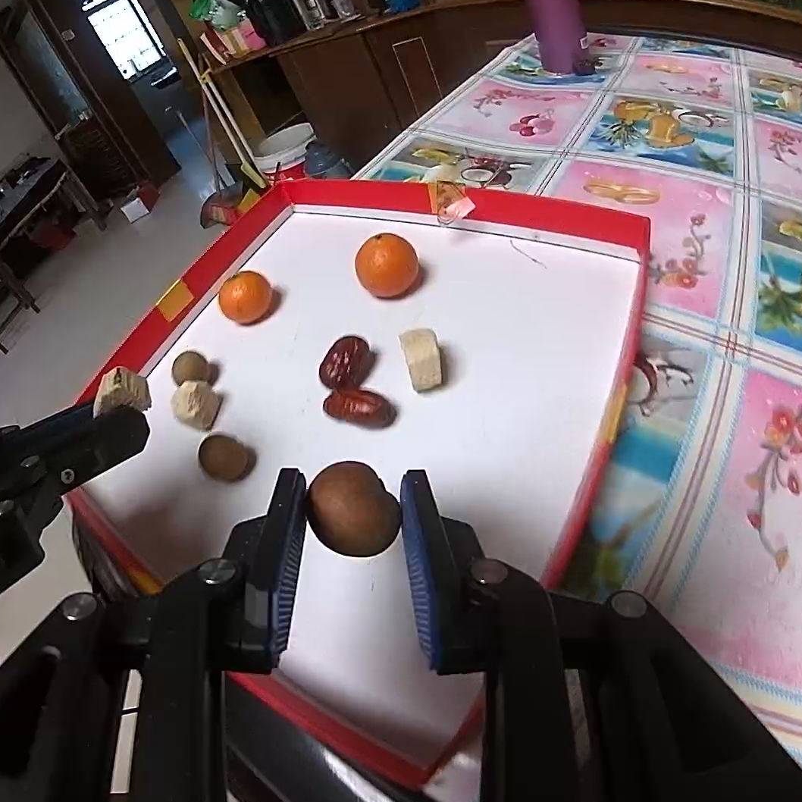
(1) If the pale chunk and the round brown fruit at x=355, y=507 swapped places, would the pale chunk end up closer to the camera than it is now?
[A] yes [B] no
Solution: [A]
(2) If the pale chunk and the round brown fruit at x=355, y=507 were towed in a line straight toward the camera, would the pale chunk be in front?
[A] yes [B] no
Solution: [B]
